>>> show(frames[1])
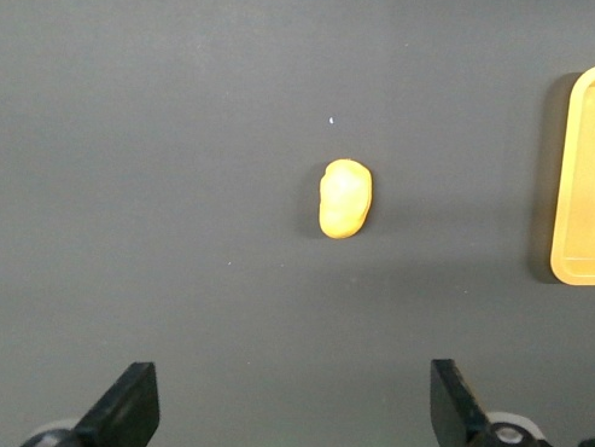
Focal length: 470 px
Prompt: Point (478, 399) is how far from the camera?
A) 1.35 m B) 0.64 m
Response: B

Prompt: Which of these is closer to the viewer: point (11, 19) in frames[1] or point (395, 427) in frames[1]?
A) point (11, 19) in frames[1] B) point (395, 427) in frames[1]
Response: A

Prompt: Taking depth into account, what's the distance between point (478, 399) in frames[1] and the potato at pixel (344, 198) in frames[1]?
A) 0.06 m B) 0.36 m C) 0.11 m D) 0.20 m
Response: B

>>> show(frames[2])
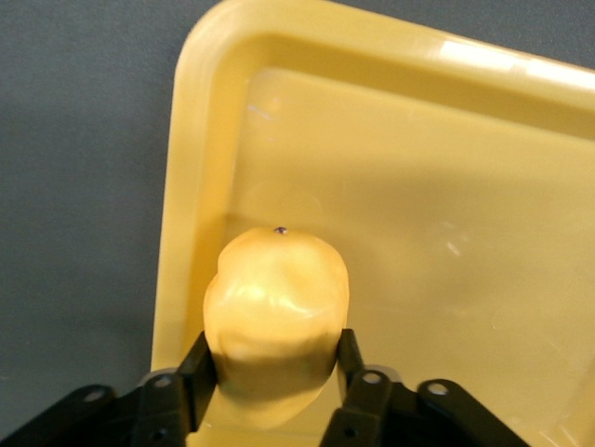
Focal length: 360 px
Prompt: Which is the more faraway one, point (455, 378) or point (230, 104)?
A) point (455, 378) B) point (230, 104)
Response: A

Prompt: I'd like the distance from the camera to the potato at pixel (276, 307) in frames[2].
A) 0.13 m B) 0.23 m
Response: A

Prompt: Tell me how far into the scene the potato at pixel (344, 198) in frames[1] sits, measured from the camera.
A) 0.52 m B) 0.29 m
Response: A

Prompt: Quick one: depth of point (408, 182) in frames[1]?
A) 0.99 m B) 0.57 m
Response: B

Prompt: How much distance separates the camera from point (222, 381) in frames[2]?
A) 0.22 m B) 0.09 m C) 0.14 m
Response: C

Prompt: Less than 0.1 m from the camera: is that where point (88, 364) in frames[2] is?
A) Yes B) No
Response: B

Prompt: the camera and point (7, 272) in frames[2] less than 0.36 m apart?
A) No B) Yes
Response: B

